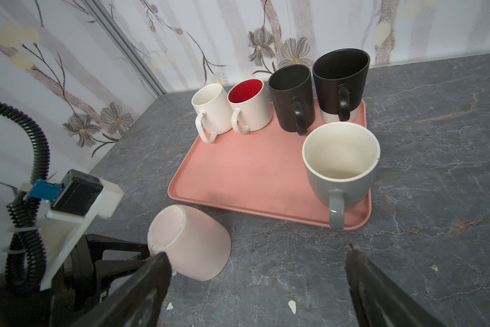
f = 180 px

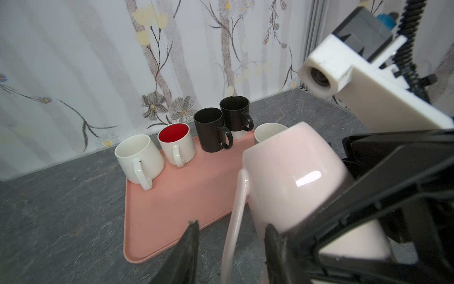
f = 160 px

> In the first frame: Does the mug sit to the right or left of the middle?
right
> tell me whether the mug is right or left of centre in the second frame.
left
